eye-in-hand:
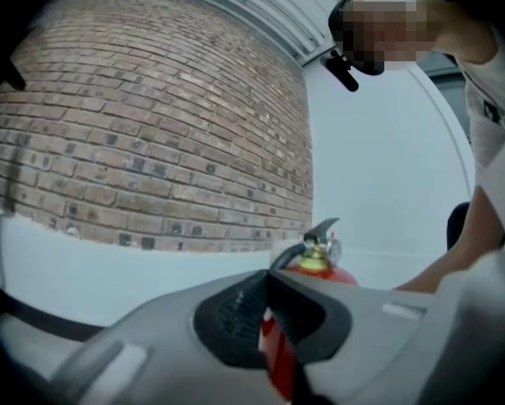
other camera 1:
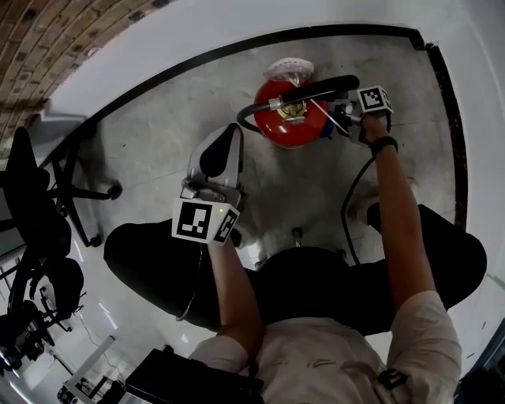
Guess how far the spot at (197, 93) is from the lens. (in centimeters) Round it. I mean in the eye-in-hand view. 47
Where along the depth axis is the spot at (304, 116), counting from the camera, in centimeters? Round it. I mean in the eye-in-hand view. 101
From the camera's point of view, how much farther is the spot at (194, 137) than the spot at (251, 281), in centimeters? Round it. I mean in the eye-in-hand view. 38
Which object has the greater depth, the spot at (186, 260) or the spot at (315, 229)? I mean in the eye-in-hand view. spot at (186, 260)
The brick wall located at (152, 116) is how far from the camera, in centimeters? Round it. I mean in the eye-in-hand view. 37
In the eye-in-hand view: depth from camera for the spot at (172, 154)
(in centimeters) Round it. 41
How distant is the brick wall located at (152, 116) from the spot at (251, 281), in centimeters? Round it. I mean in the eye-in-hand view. 59
